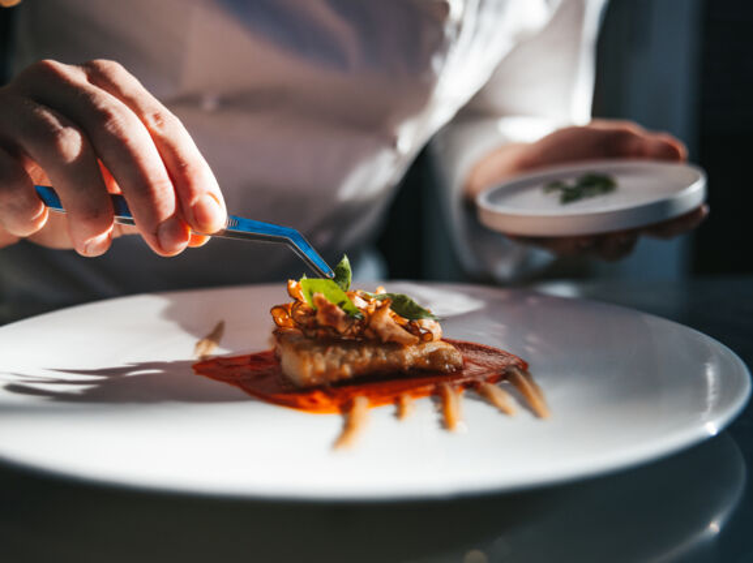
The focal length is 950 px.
What is the depth value of the red sauce?
A) 20.0 centimetres B) 37.7 centimetres
Answer: B
Now determine: the metal tweezers or the spot at <192, 481>, which is farther from the camera?
A) the spot at <192, 481> B) the metal tweezers
Answer: B
Based on this photo, what's the distance between the metal tweezers at <227, 232> and the red sauce at <342, 394>?
A) 8.2 centimetres B) 16.0 centimetres
Answer: A
How far into the scene is the spot at <165, 194>, counting from the camera?
A) 38.1 centimetres B) 19.0 centimetres
Answer: A
Could you estimate how much farther the spot at <99, 14> is from the camera than the spot at <152, 176>?
A) 155.2 centimetres B) 20.2 centimetres C) 39.9 centimetres D) 78.7 centimetres
Answer: B
